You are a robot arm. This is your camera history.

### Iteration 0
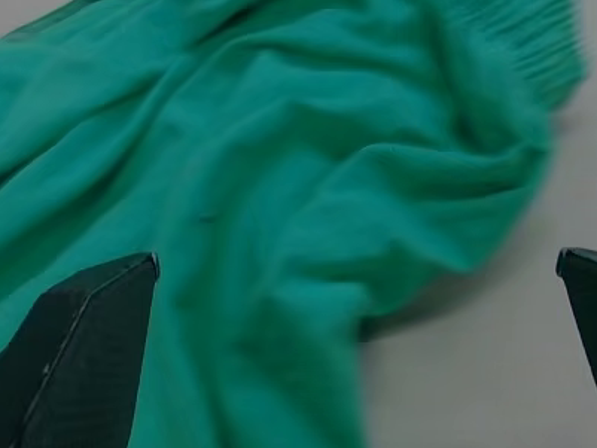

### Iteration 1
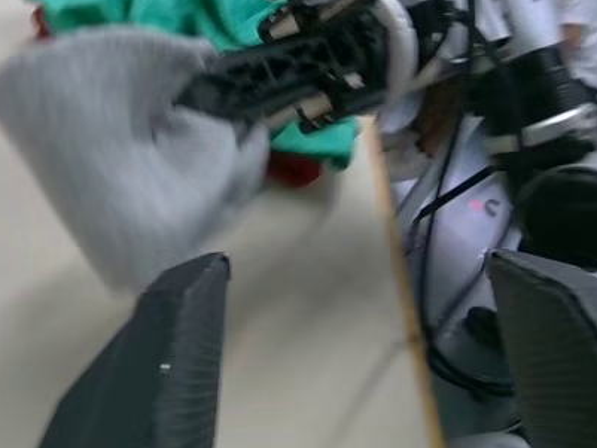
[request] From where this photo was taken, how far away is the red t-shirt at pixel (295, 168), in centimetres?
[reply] It's 39.4 centimeters away.
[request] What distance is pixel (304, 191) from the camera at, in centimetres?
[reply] Somewhere near 37.9 centimeters.
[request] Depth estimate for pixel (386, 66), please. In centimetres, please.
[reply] Close to 26.2 centimeters.
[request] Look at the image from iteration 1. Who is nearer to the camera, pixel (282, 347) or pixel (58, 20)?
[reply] Pixel (282, 347) is in front.
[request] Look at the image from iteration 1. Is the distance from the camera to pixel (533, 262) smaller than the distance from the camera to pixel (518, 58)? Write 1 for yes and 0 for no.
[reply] 1
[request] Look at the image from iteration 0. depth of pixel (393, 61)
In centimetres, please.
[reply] It's 17.0 centimeters away.
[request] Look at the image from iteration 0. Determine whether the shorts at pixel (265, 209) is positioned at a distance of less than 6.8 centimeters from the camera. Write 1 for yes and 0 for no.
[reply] 0
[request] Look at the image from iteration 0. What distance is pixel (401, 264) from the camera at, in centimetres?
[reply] 13.5 centimeters or so.
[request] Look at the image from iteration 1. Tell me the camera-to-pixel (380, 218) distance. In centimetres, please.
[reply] Close to 38.6 centimeters.
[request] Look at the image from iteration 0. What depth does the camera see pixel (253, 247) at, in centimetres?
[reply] 15.1 centimeters or so.
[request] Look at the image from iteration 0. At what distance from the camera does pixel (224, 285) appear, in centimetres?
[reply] 14.9 centimeters, roughly.
